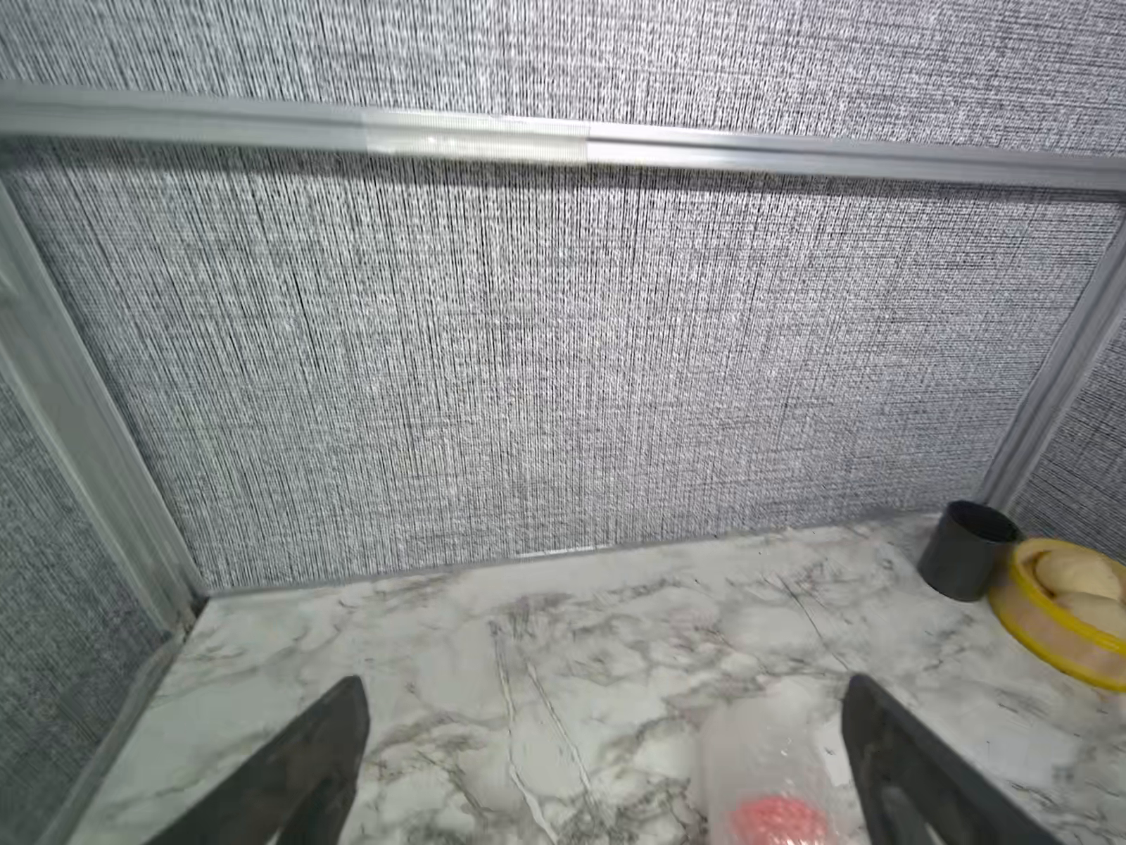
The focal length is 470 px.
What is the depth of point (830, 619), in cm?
57.9
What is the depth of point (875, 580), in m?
0.63
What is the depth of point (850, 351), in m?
0.63
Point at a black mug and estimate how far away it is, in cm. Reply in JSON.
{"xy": [975, 538], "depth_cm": 57.2}
